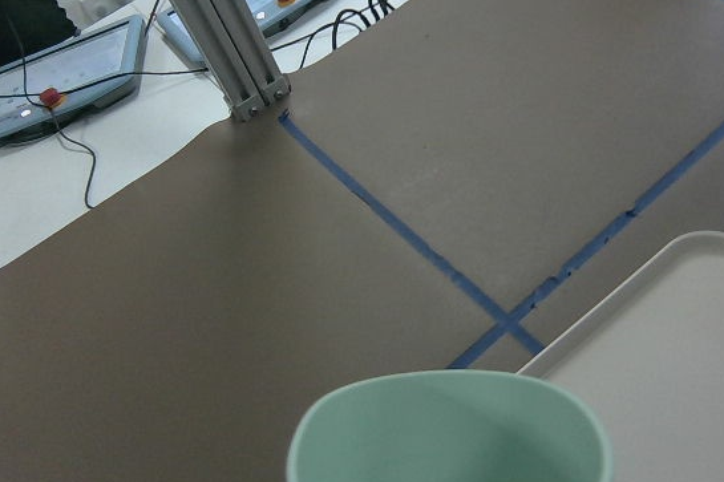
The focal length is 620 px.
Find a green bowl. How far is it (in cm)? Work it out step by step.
Position in the image: (547, 445)
Edges: (295, 434), (605, 434)
Apparent size = 605 − 295 = 310 px
Physical size ≈ 8.4 cm
Distance = focal length × physical size ÷ apparent size = 620 × 8.4 ÷ 310 = 16.8 cm
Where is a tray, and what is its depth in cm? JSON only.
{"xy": [698, 363], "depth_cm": 37.8}
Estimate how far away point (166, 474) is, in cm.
41.9
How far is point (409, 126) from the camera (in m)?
0.599
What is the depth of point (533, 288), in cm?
44.5
